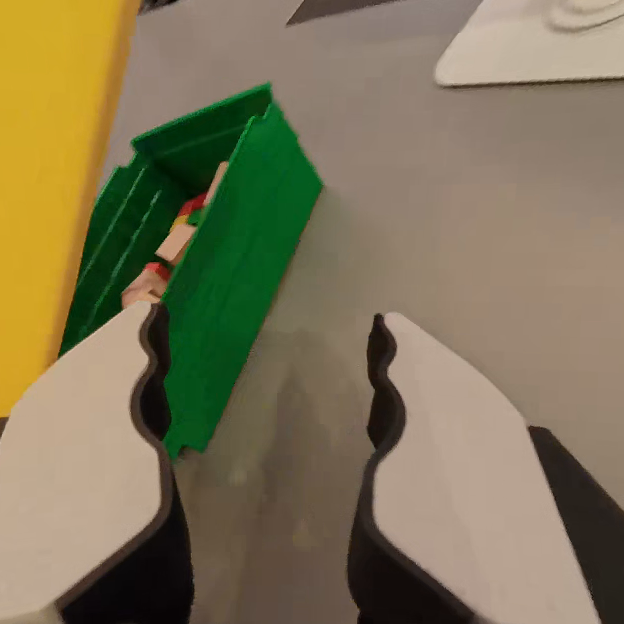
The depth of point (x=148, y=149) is 22 inches.
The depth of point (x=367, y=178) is 19 inches.
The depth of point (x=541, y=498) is 3 inches.
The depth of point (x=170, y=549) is 3 inches.
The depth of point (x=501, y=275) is 14 inches.
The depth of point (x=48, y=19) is 5 inches.
